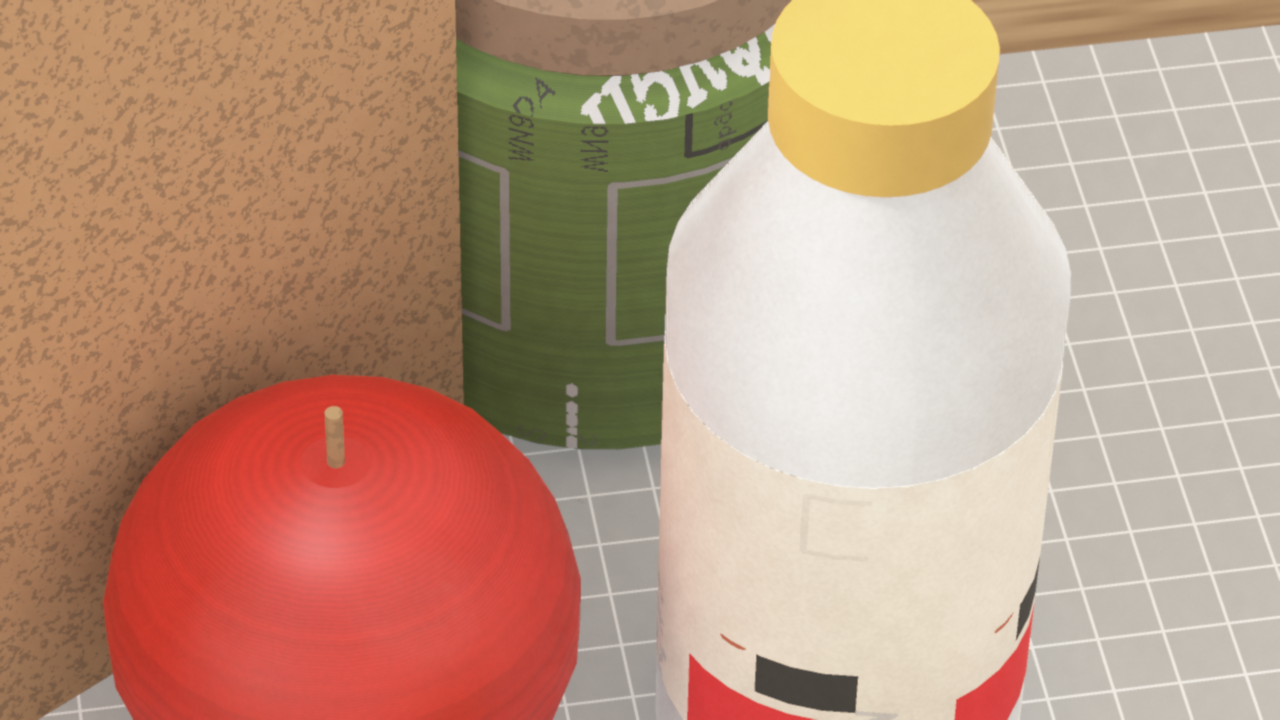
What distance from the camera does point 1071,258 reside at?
2.474ft

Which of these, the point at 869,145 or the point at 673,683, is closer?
the point at 869,145

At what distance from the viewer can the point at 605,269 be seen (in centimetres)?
68.5

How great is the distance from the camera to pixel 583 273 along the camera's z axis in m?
0.685

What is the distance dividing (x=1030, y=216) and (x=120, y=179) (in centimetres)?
12.6

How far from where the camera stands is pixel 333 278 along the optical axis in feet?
2.192

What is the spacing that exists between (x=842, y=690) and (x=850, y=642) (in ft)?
0.035

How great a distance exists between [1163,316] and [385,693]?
18.1cm

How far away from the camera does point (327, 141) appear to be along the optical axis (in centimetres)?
64.8

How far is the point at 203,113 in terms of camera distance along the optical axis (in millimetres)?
625

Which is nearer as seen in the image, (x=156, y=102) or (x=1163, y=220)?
(x=156, y=102)

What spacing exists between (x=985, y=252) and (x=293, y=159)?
10.9 cm

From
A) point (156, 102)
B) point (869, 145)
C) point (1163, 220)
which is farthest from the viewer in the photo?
point (1163, 220)

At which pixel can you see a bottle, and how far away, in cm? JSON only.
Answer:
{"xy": [859, 388], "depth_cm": 59.6}

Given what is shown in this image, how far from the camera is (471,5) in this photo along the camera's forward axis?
65.7 centimetres

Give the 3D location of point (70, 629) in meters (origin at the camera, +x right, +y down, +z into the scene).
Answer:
(-0.086, 0.041, 0.674)

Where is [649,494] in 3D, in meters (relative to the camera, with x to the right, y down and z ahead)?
(0.002, 0.022, 0.716)

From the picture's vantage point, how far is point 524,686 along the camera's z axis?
2.088 feet
